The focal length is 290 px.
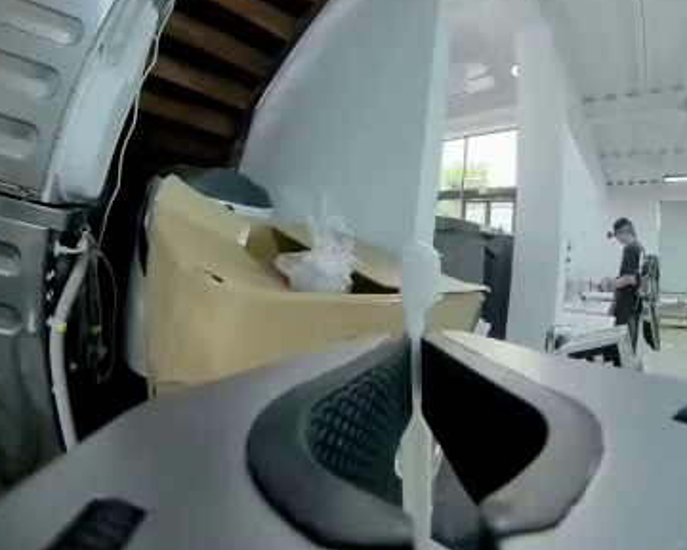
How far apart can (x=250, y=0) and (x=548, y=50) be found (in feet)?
5.774

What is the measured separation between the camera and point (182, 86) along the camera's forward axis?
4.729 feet

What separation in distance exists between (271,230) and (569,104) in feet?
9.193

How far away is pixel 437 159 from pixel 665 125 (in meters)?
3.813

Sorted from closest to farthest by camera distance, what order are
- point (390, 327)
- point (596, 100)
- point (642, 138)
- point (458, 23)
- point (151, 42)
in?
point (390, 327), point (151, 42), point (458, 23), point (596, 100), point (642, 138)

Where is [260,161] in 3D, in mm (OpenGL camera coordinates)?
(-570, 720, -1805)

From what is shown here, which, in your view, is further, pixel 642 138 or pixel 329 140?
pixel 642 138

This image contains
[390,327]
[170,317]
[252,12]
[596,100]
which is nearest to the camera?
[170,317]

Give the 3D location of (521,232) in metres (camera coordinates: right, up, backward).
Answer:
(0.934, 0.191, -1.326)

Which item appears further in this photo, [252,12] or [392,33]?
[252,12]

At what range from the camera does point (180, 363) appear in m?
0.358

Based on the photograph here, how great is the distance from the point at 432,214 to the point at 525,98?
1180 millimetres

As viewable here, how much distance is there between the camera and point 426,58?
768mm

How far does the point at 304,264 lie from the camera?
1.562ft

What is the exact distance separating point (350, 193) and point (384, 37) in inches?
27.82

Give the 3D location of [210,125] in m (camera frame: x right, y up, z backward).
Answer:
(-0.952, 0.962, -1.763)

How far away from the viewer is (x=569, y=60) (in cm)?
148.4

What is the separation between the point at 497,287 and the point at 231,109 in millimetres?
2028

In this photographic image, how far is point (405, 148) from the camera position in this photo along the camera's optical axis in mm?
842

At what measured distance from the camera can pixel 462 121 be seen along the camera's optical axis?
2.607 metres

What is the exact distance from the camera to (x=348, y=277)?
1.763 feet

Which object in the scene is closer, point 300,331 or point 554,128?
point 300,331

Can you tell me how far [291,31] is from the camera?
1273mm
